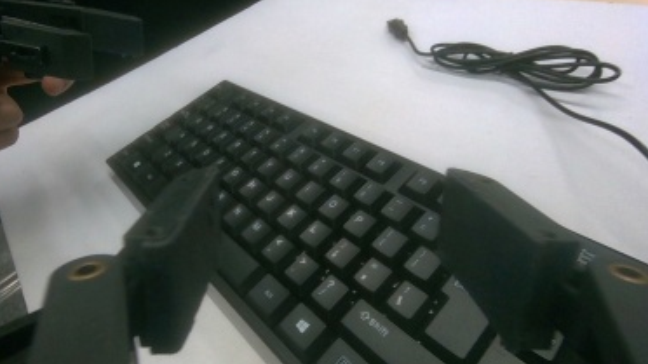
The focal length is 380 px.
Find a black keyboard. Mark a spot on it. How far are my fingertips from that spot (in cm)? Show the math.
Where the fingertips would meet: at (325, 189), depth ≈ 11.2 cm
Black keyboard: at (333, 279), depth ≈ 17.9 cm
Ahead = object depth - fingertip depth = 17.9 - 11.2 = 6.7 cm
Right of the fingertips ≈ 0.9 cm
Down from the fingertips ≈ 4.7 cm
Straight-line distance = √(ahead² + right² + down²) = √(6.7² + 0.9² + 4.7²) = 8.2 cm
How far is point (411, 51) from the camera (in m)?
0.352
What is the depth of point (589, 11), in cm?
33.4
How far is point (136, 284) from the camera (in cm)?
6.7
